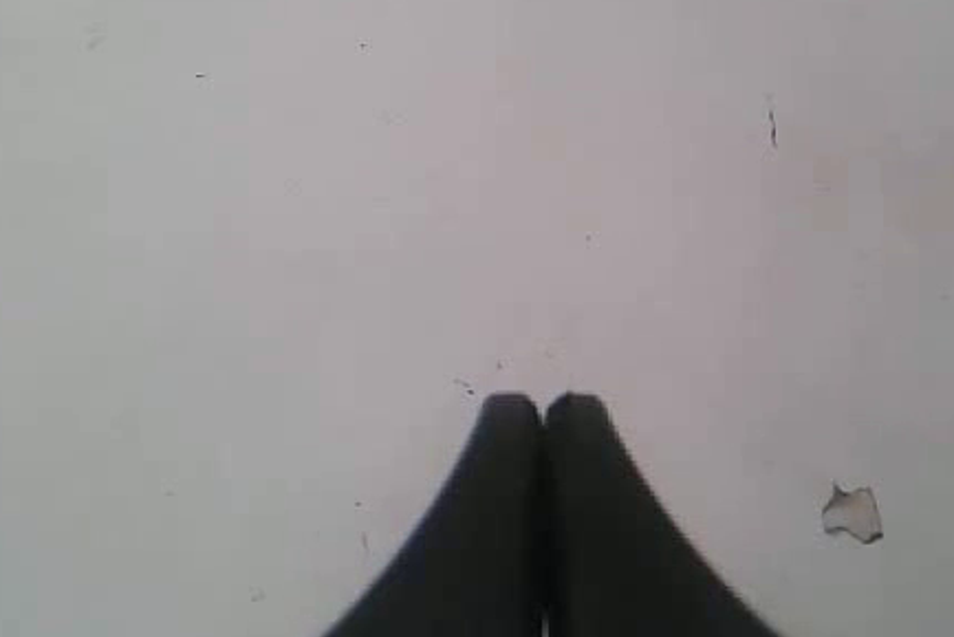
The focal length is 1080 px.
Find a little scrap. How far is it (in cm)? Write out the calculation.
Position in the image: (851, 512)
Endpoints: (820, 509), (879, 517)
Apparent size = √((879 − 820)² + (517 − 509)²) = 60 px
Real size ≈ 2.0 cm
Depth = focal length × real size ÷ apparent size = 1080 × 2.0 ÷ 60 = 36.0 cm
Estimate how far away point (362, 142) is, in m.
0.475
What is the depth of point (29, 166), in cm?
43.4
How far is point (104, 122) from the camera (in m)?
0.460
